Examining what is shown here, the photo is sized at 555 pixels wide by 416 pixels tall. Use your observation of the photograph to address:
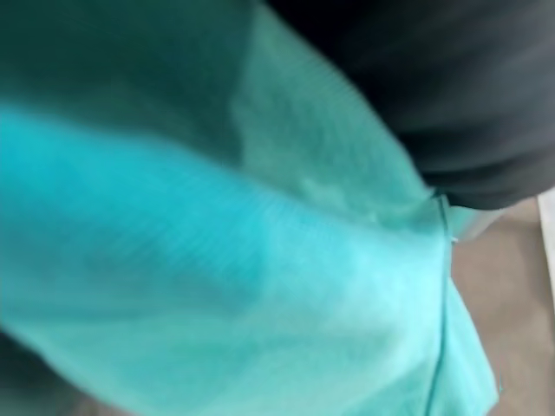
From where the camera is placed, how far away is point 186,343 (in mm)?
72

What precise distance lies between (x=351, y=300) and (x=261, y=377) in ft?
0.124

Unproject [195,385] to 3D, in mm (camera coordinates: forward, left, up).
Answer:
(77, 26, -49)

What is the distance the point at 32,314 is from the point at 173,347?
0.033 meters

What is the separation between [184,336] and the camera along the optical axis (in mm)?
71

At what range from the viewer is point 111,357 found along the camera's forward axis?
0.229 ft

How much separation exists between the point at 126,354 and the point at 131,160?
5.1cm

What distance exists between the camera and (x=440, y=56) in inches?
2.12

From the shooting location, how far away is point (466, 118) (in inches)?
2.54

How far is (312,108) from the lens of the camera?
6.8cm

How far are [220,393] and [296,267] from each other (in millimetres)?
46

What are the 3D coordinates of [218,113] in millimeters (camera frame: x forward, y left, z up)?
(65, 17, 26)

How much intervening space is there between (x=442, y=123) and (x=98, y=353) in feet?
0.352

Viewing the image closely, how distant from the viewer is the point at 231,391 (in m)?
0.081

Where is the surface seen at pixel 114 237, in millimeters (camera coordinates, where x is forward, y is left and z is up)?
(58, 38, -5)

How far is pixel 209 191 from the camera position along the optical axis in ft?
0.208

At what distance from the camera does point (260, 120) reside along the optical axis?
0.068 meters

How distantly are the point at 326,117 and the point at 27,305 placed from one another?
0.084m
